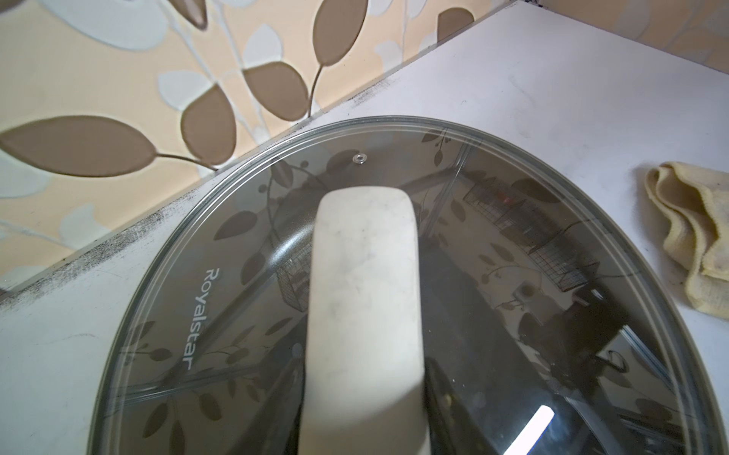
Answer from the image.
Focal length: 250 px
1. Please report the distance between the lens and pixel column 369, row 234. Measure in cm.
Maybe 9.9 centimeters.
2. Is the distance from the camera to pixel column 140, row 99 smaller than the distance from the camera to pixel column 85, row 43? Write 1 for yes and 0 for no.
0
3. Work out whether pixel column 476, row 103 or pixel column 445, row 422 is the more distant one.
Pixel column 476, row 103, I'd say.
